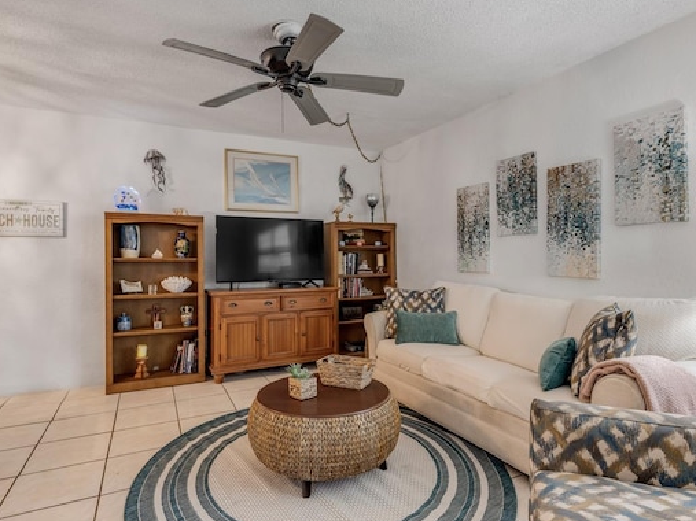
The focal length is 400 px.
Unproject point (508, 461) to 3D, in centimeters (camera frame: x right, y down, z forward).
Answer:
(87, 109, 217)

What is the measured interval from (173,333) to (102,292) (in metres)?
0.75

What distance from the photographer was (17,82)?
296 centimetres

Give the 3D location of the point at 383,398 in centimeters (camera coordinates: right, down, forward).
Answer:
(19, 72, 209)

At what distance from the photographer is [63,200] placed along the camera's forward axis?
3581 millimetres

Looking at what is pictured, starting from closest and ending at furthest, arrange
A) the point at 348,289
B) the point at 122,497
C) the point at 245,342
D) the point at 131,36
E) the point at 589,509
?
the point at 589,509, the point at 122,497, the point at 131,36, the point at 245,342, the point at 348,289

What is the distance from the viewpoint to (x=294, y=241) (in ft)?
13.8

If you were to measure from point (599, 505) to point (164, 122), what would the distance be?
166 inches

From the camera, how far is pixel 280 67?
2.19 m

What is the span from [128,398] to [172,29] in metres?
2.85

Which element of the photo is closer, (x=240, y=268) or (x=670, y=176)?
(x=670, y=176)

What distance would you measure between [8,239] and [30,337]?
0.88 meters

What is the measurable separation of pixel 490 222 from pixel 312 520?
2.68m

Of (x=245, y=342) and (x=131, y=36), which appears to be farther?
(x=245, y=342)

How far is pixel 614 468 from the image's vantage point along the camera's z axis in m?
1.27

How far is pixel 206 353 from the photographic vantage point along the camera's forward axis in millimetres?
3991

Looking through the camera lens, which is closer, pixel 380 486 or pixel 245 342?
pixel 380 486

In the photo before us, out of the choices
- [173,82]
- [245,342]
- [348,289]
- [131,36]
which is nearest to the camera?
[131,36]

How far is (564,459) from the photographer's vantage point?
1.33 meters

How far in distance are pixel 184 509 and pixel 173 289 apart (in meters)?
2.27

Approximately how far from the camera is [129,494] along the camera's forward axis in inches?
77.4

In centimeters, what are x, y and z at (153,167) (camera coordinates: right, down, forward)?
(-190, -90, 387)

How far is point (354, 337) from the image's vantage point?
4.71 metres
